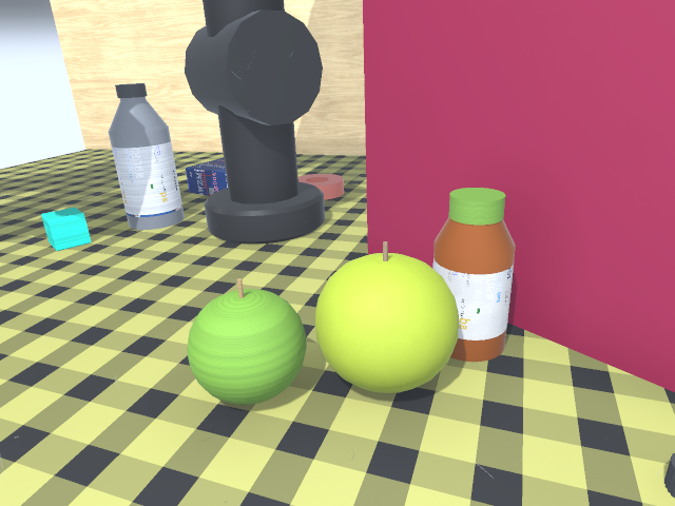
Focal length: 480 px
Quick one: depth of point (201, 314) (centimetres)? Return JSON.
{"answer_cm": 24.3}
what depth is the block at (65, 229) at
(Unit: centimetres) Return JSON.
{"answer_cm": 48.5}
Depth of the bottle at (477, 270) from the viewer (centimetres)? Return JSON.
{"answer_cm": 25.9}
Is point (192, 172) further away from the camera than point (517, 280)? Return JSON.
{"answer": true}
